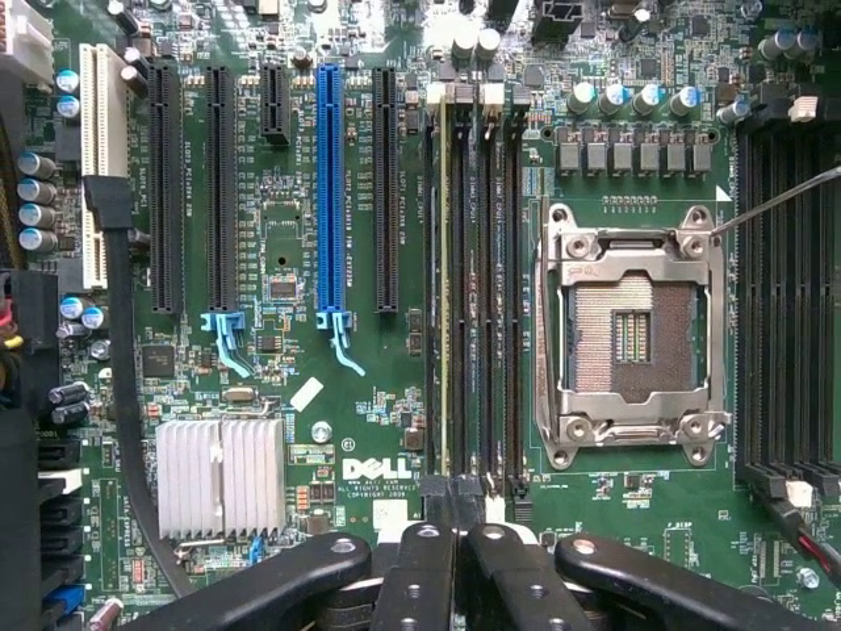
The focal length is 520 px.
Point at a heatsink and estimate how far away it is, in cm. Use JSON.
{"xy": [220, 467], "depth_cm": 18.9}
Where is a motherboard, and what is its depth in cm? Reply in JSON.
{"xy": [427, 246], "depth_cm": 19.8}
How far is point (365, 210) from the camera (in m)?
0.20
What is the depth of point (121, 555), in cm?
19.7
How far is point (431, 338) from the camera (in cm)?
19.9
